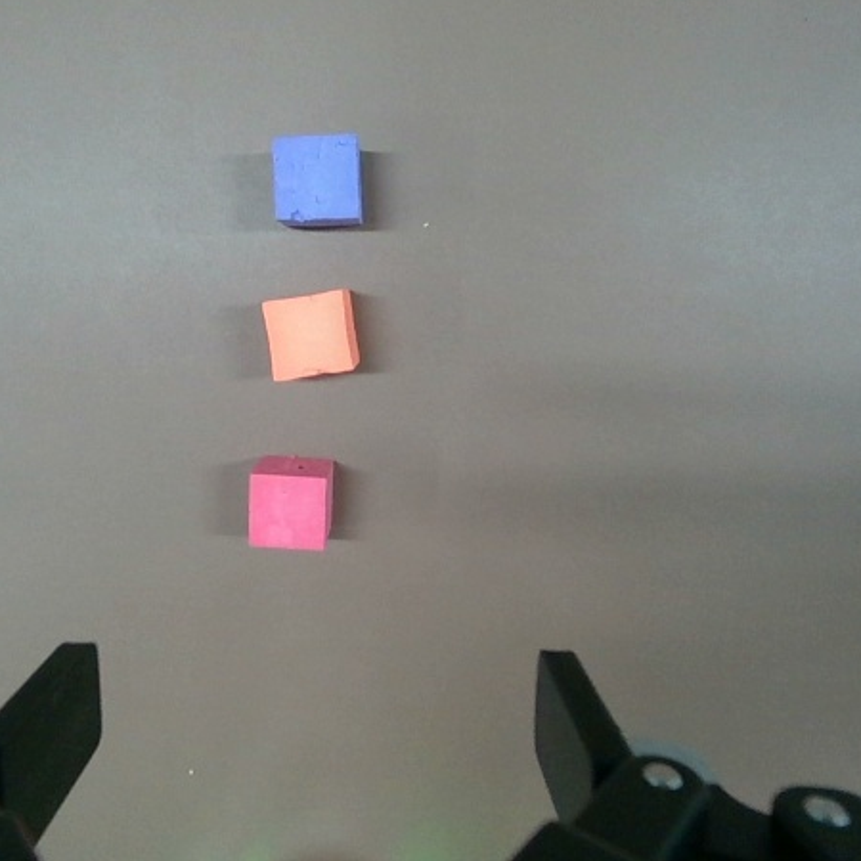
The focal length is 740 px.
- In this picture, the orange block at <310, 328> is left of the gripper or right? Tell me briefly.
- I'd say left.
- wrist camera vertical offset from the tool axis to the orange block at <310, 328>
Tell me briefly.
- Looks like 90mm up.
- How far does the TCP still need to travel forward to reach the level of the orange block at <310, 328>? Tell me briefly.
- Roughly 394mm ahead of the tips.
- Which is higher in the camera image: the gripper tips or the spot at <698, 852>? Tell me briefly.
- In the camera image, the gripper tips appear higher than the spot at <698, 852>.
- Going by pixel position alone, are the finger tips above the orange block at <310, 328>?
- No.
